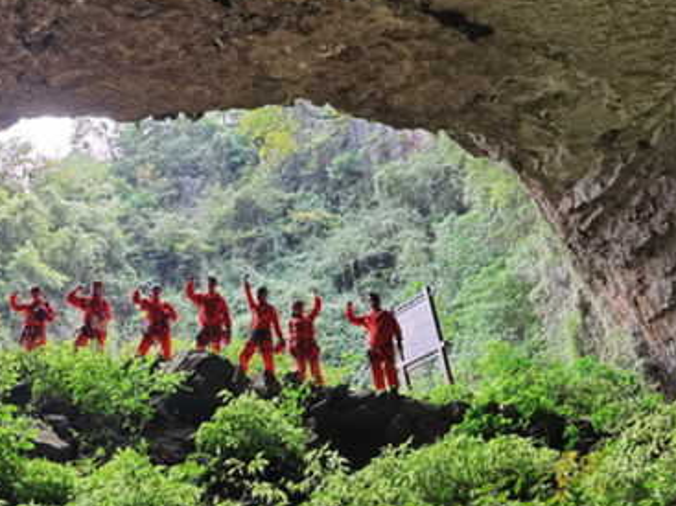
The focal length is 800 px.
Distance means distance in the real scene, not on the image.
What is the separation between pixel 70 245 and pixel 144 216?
5.44 metres

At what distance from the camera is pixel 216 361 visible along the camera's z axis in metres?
8.59

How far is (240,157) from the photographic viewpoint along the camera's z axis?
31.9 m

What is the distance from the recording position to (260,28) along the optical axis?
6680mm

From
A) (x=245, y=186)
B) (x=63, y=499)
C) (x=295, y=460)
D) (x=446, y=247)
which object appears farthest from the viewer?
(x=245, y=186)

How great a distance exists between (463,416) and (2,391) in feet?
14.5

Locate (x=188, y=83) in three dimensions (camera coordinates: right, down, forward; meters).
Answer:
(-1.43, -1.63, 7.47)

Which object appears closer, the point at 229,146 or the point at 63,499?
the point at 63,499

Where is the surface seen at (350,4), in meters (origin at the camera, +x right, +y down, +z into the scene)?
(0.10, -2.03, 6.47)

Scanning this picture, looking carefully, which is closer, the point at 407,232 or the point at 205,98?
the point at 205,98

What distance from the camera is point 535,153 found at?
888cm

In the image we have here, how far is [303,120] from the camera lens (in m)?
31.1

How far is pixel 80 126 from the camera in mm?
34110

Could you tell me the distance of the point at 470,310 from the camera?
19.1 m

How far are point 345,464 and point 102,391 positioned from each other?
279cm

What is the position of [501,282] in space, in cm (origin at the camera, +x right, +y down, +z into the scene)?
(345, 59, 1827)

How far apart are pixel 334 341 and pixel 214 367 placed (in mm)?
13645

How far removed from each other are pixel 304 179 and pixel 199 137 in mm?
6747

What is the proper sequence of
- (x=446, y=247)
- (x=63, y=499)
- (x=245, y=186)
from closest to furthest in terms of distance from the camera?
1. (x=63, y=499)
2. (x=446, y=247)
3. (x=245, y=186)

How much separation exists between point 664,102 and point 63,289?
69.5ft

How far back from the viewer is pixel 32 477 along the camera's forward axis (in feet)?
18.2

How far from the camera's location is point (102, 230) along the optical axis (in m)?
26.5

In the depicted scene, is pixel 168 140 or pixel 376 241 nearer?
pixel 376 241
